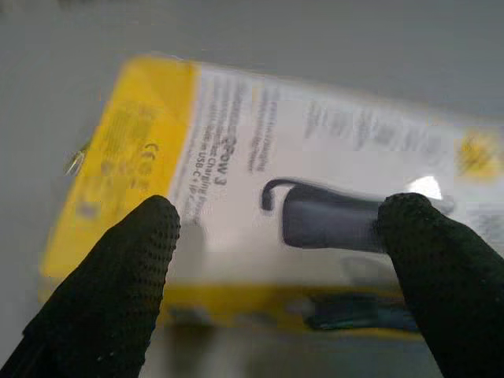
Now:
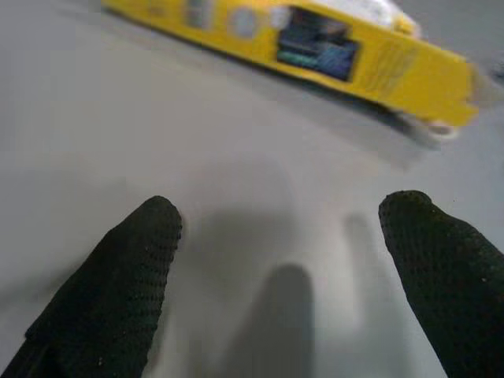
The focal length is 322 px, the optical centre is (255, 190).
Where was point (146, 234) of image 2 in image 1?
on the gripper
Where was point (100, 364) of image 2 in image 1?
on the gripper
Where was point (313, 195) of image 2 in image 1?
out of view
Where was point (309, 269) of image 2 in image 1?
out of view
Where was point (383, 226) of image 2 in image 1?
on the gripper
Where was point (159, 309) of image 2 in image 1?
on the gripper
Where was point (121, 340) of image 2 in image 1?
on the gripper
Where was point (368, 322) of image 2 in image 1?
out of view
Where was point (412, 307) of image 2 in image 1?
on the gripper
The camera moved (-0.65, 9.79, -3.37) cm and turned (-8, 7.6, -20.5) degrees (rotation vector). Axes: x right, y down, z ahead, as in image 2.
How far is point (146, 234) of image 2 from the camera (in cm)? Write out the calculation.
In image 1: it moves with the camera, so can't triangulate
Depth by eye ≈ 7.6 cm
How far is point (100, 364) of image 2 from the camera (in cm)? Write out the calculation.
In image 1: it moves with the camera, so can't triangulate
Depth by eye ≈ 5.8 cm
